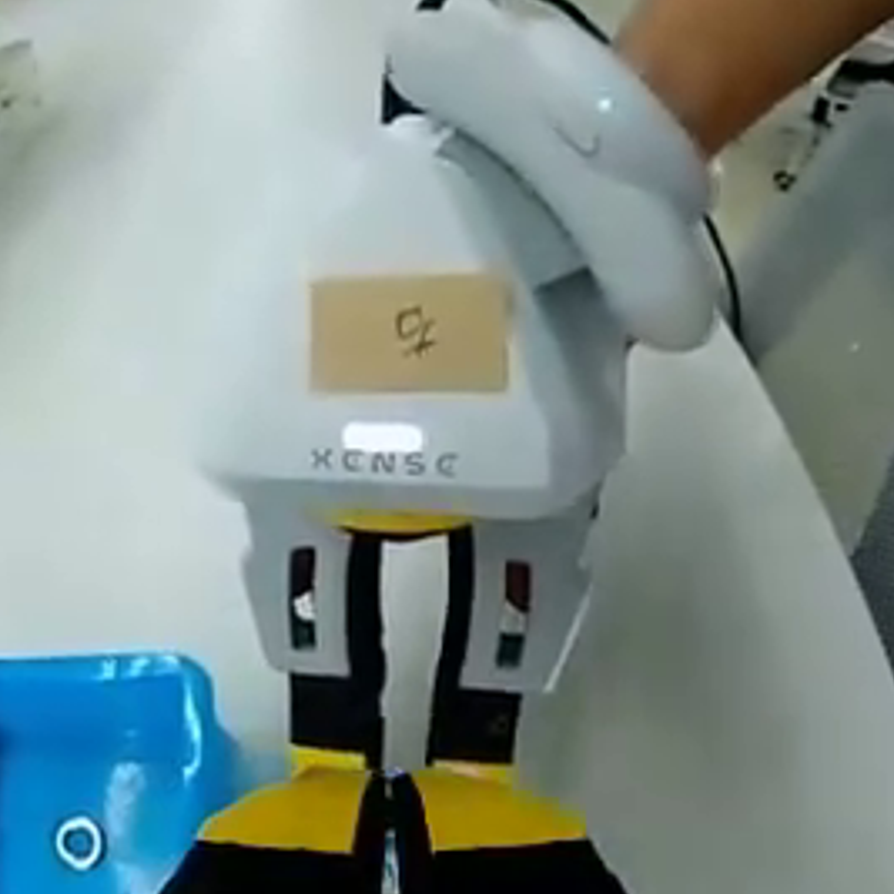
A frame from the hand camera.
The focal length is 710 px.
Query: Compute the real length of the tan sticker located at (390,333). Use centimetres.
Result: 2.5cm
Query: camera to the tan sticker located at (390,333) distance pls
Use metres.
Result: 0.090m
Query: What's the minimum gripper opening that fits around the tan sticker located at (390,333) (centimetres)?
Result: 1.4cm
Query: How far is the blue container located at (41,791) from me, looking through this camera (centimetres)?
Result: 21.1cm
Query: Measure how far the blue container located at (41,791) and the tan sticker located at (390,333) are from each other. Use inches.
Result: 8.7in
